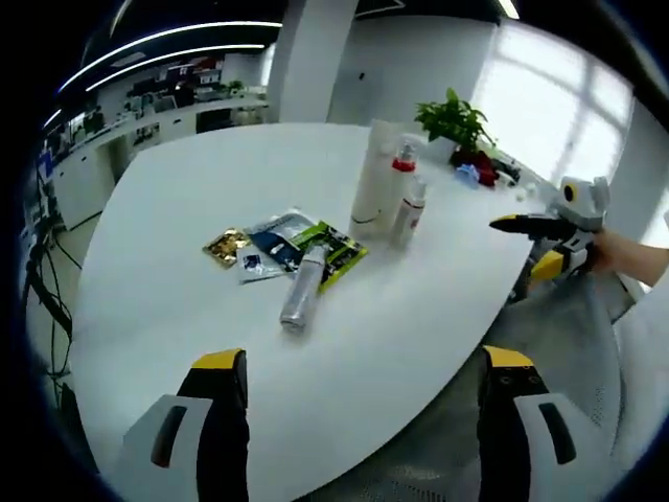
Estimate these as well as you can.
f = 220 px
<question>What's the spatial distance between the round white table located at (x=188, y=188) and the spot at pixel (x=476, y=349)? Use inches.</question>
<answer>24.0 inches</answer>
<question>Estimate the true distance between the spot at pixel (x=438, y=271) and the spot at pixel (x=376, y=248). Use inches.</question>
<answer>4.2 inches</answer>
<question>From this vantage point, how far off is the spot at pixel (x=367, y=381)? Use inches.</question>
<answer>7.7 inches</answer>
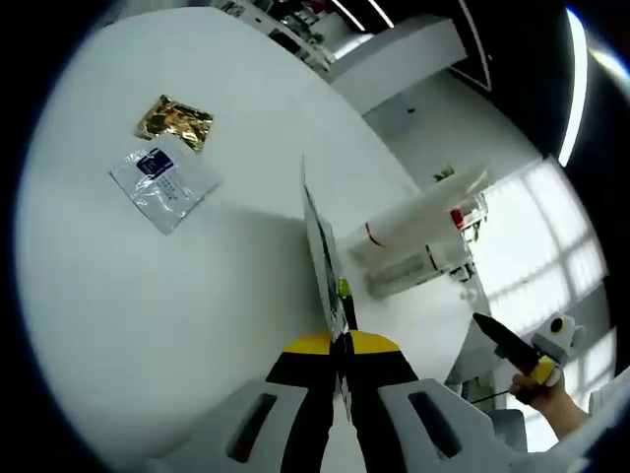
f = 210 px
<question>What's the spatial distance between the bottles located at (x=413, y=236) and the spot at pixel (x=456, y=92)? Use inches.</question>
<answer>140.2 inches</answer>
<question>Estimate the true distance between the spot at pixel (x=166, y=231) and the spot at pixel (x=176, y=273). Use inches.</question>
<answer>1.0 inches</answer>
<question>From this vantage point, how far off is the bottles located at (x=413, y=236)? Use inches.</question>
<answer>8.9 inches</answer>
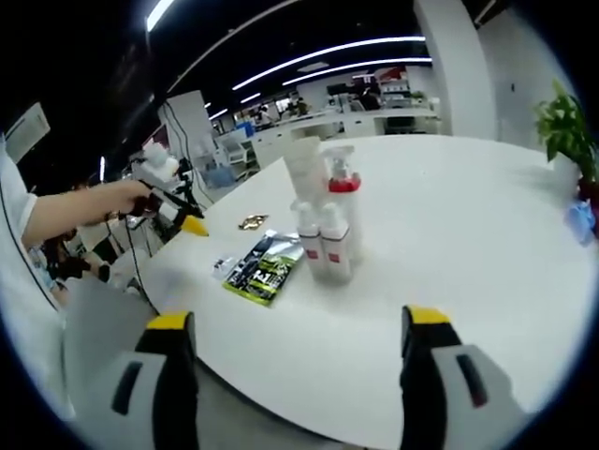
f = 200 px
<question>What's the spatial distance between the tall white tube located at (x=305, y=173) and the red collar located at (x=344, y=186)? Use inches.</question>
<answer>2.2 inches</answer>
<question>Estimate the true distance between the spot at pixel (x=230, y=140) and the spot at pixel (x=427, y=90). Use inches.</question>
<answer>191.7 inches</answer>
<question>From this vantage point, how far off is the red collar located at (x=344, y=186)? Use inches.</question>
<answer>8.8 inches</answer>
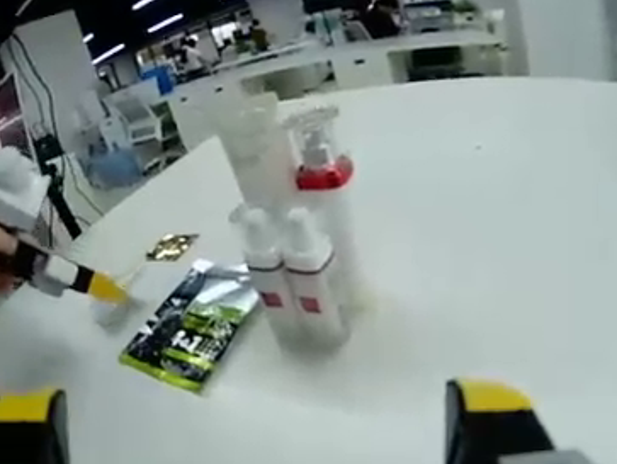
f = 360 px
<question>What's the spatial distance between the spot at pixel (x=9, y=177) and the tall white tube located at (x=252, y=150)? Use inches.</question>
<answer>9.1 inches</answer>
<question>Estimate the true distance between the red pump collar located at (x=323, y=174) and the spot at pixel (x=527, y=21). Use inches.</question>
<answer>103.8 inches</answer>
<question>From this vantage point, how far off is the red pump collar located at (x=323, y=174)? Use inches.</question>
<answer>9.4 inches</answer>
